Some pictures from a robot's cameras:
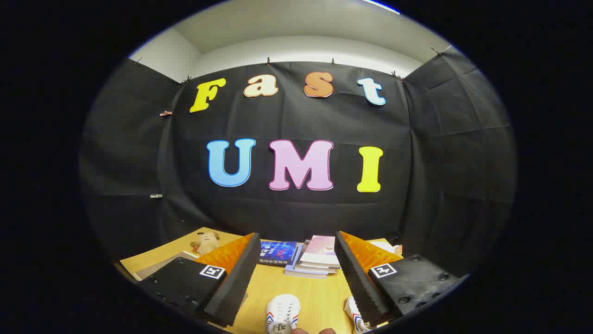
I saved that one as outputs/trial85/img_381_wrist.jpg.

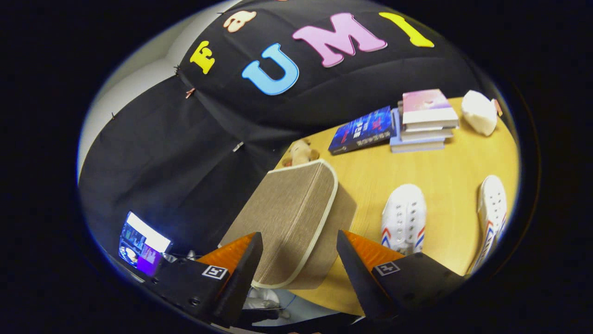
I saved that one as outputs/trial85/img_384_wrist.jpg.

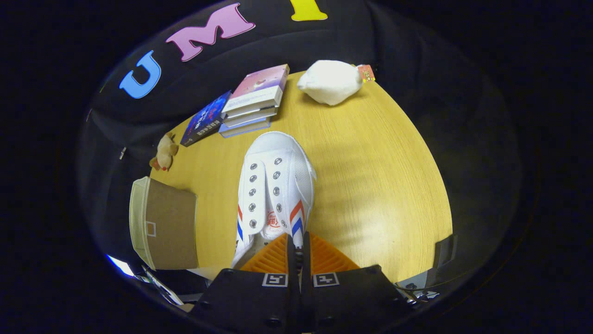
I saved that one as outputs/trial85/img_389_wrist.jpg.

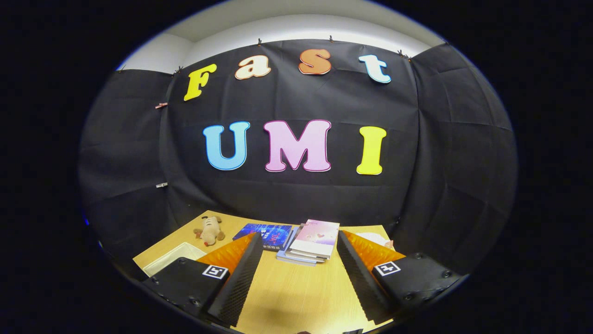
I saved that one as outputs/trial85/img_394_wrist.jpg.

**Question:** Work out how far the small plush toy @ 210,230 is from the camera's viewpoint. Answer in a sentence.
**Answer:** It's 61.8 centimetres away.

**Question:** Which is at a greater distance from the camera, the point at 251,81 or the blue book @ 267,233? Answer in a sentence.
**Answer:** That's the point at 251,81.

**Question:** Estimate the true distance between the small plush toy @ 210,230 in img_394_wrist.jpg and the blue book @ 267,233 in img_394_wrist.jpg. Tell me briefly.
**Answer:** approx 30.0 centimetres

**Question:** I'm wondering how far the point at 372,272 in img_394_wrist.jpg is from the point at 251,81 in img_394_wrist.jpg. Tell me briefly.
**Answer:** 103.0 centimetres

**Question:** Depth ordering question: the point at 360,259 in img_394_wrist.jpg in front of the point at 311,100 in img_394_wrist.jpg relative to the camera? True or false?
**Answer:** true

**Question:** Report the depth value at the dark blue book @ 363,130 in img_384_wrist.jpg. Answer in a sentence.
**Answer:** I'd estimate 49.6 centimetres.

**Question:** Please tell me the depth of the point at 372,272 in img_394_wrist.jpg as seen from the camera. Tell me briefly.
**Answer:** About 6.7 centimetres.

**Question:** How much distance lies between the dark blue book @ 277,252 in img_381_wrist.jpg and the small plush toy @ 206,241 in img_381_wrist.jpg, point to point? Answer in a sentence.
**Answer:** That's roughly 35.9 centimetres.

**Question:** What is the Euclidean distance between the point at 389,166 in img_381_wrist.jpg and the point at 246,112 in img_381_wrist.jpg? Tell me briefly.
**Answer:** Roughly 99.7 centimetres in a straight line.

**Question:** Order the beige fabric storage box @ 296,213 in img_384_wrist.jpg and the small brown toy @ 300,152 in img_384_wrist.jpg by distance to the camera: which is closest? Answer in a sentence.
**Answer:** Pretty sure it's the beige fabric storage box.

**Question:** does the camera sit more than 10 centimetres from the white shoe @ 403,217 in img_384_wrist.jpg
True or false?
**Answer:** true

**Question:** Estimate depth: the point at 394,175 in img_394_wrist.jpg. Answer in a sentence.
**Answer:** I'd estimate 80.0 centimetres.

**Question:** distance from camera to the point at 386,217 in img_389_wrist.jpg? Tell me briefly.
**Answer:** 22.8 centimetres or so.

